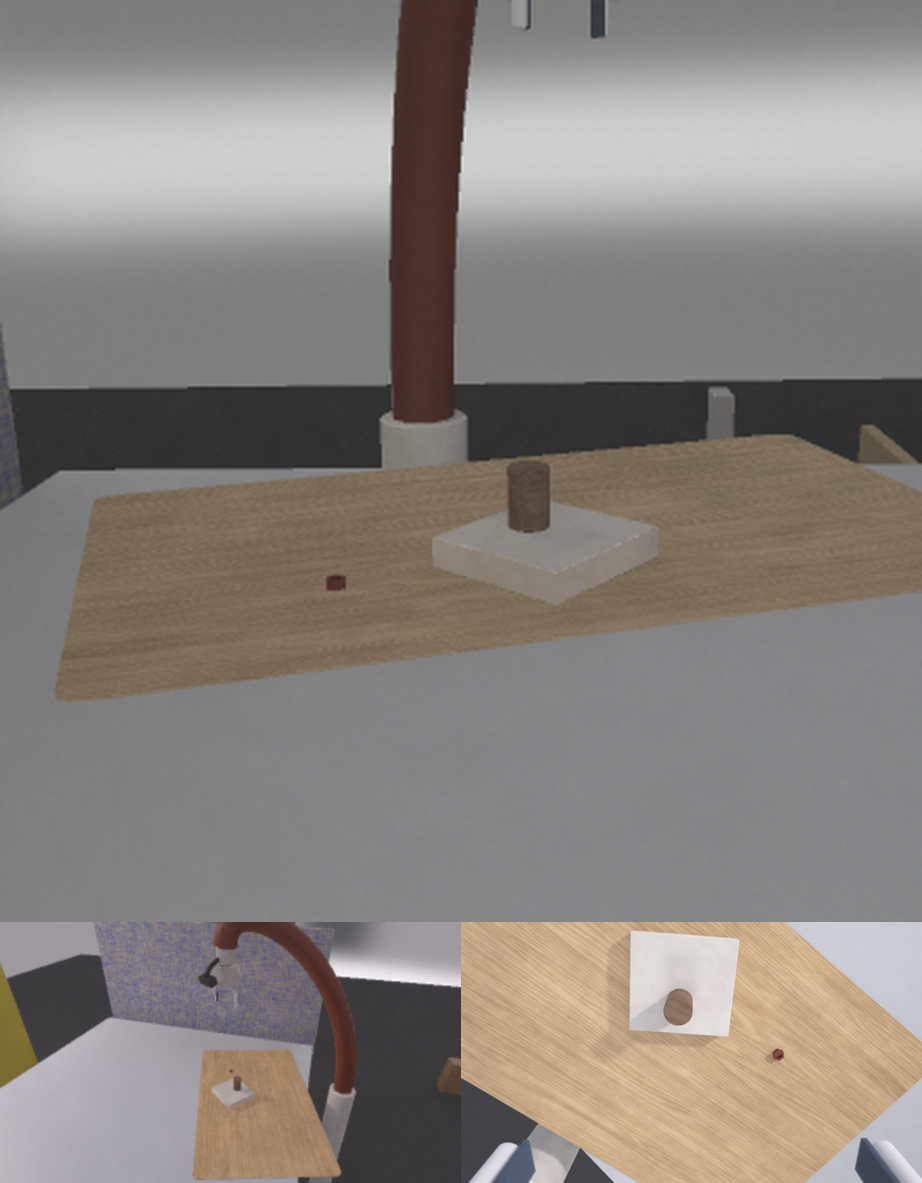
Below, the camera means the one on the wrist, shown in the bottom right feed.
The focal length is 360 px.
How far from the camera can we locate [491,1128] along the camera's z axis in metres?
1.42

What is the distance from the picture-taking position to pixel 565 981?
1.396ft

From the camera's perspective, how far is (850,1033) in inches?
17.59

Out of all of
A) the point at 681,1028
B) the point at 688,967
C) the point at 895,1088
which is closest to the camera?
the point at 688,967

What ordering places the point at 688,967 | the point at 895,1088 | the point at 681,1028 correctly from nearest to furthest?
the point at 688,967 < the point at 681,1028 < the point at 895,1088

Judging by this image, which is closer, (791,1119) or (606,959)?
(606,959)

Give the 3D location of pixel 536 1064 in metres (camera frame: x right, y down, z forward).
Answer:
(-0.202, 0.016, 0.466)

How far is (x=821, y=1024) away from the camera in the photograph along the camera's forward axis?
442mm

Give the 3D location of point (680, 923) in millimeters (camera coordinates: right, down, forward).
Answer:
(-12, -144, 400)

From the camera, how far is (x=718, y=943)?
38.5 centimetres

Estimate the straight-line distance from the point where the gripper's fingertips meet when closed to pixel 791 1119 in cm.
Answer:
43.2

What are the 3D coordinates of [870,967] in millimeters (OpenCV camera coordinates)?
(210, -99, 418)

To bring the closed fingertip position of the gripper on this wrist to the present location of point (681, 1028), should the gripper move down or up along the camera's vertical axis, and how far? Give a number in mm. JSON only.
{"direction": "up", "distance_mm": 54}

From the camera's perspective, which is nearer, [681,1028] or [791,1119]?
[681,1028]

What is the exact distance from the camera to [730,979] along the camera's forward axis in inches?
15.75

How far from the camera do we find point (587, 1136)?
1.663ft

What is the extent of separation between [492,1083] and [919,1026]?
0.56 m

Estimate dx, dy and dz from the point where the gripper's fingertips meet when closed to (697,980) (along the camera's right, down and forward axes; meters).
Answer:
(0.006, -0.106, 0.310)

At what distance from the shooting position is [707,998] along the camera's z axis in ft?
1.34

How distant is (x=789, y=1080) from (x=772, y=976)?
0.460 ft

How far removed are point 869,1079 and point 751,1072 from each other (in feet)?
0.51

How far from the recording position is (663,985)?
1.323ft

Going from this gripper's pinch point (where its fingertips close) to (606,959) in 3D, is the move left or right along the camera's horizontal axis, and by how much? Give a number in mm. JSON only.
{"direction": "left", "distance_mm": 100}

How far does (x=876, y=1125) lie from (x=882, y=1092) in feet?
0.17

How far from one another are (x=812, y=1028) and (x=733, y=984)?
12.1 centimetres
